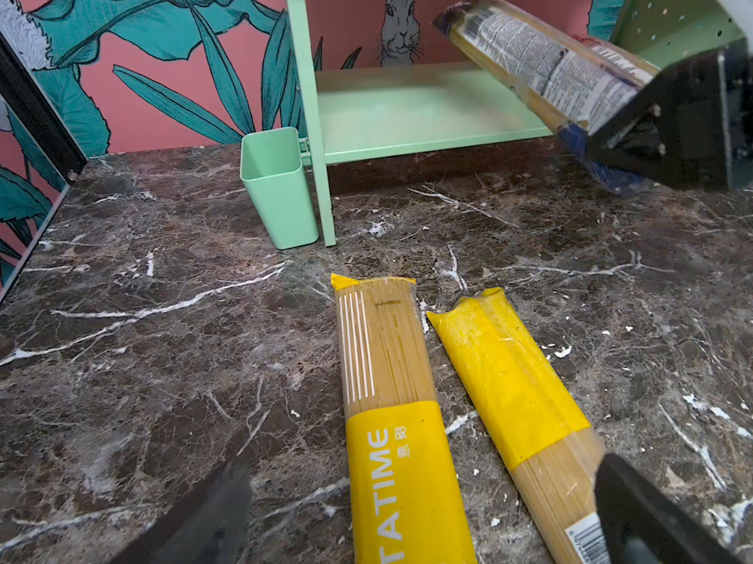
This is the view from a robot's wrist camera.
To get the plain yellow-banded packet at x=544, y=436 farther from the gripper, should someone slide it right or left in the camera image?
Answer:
right
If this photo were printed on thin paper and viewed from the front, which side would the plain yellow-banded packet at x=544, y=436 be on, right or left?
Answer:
right
